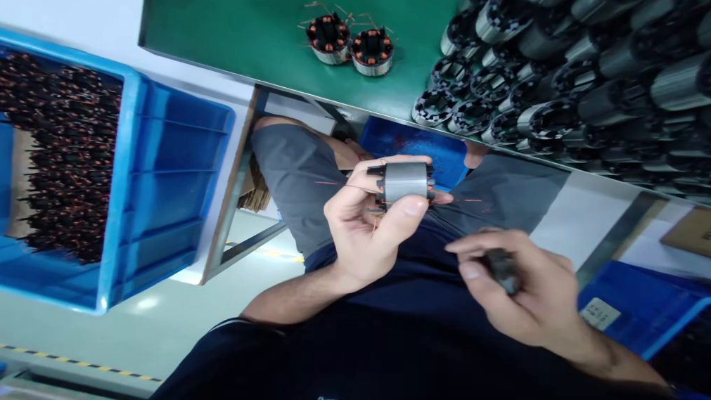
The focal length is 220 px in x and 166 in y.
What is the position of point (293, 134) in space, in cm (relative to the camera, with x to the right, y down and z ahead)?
(-11.3, -16.1, 42.3)

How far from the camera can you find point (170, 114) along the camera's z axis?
33.1cm

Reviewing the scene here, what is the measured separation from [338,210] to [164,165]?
344mm

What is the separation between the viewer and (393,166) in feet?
0.467

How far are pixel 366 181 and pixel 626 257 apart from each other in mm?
633

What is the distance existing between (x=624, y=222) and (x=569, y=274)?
522 millimetres

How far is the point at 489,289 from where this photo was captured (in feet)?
0.481

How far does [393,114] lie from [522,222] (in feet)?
1.089

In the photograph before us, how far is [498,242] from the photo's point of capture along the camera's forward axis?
141 mm

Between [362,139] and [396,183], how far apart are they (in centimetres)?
81.1

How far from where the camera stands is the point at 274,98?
920 millimetres

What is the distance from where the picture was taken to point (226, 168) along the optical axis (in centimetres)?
46.5

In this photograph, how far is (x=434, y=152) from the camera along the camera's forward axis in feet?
3.345

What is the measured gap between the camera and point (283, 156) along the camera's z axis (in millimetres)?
421

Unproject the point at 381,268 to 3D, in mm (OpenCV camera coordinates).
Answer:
(20, 70, 168)

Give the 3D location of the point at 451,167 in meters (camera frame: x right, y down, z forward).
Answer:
(0.460, -0.209, 1.011)

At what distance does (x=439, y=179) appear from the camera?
40.46 inches
